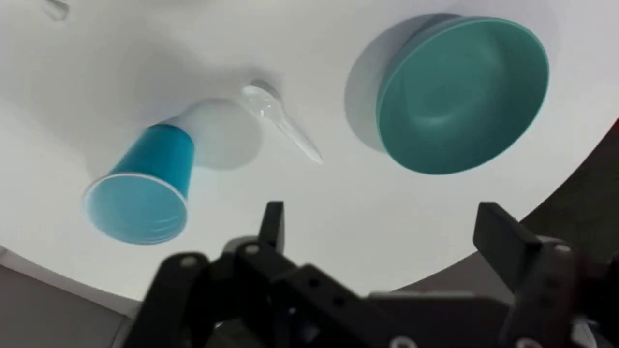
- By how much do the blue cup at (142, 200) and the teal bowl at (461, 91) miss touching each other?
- 20.0 cm.
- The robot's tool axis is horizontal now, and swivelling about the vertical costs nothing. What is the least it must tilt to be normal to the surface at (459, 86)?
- 88°.
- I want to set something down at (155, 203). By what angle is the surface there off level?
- 12°.
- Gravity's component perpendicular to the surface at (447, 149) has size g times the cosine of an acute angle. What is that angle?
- 69°.
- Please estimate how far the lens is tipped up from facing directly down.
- 38°.
